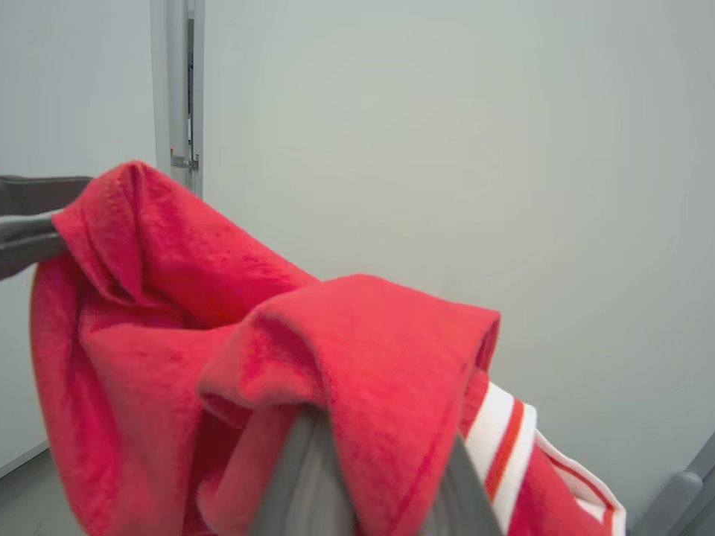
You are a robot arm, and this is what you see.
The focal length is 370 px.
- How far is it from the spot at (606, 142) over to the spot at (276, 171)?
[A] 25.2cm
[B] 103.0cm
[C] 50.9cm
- C
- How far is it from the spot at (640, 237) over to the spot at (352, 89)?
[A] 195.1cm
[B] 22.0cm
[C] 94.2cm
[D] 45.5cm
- D
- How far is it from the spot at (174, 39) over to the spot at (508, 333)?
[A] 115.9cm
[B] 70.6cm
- B
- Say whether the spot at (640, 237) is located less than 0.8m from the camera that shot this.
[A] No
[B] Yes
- B
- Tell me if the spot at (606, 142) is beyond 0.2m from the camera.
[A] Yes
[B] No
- A
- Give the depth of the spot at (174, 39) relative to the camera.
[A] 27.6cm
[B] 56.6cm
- B
